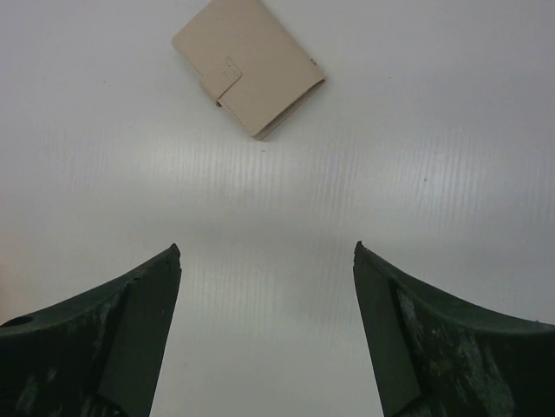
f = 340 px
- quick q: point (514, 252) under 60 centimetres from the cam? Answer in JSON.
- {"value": true}
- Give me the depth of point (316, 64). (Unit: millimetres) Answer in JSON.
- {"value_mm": 277}
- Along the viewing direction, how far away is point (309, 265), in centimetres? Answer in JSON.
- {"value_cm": 28.7}
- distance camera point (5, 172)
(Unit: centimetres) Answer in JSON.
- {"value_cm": 34.2}
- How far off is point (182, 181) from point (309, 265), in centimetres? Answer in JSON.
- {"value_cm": 13.5}
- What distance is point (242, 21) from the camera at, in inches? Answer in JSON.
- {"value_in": 10.6}
